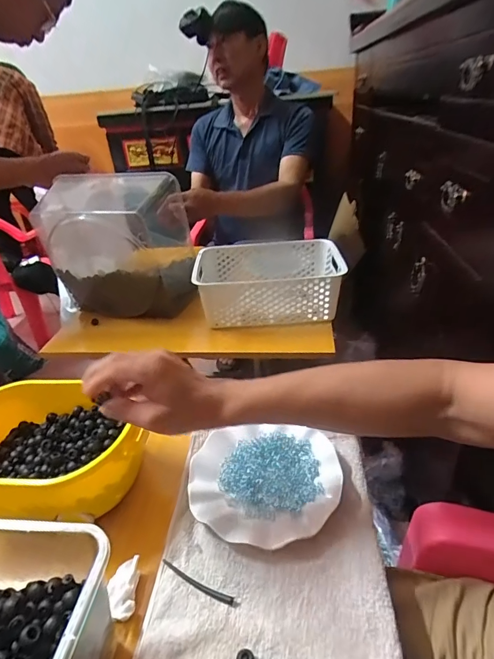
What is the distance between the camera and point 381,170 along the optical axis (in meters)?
1.256

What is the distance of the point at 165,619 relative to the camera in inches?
14.79

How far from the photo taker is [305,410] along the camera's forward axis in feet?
1.343

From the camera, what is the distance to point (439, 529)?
1.428 feet

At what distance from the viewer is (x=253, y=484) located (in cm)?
48.4

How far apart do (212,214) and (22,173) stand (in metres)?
0.473

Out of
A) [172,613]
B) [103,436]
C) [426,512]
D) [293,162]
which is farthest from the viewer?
[293,162]

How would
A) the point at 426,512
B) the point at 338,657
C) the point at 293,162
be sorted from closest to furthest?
1. the point at 338,657
2. the point at 426,512
3. the point at 293,162

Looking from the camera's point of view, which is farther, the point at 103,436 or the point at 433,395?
the point at 103,436

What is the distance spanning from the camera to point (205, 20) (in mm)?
1009

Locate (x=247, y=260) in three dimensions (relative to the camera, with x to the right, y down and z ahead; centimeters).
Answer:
(0.1, -16.8, 95.2)

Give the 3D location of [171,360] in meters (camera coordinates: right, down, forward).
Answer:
(-0.073, 0.030, 0.379)

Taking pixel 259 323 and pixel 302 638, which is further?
pixel 259 323

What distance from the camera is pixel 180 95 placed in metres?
1.575

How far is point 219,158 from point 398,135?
65.2cm

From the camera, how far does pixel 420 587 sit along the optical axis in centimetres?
42.9

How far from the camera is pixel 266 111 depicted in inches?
47.49

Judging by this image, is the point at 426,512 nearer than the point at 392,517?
Yes

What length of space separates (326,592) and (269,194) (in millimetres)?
962

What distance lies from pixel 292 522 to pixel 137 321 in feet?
1.838

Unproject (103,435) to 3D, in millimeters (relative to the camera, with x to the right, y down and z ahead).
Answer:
(-186, 138, 508)

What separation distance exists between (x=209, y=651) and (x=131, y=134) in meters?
1.716

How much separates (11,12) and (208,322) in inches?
30.36
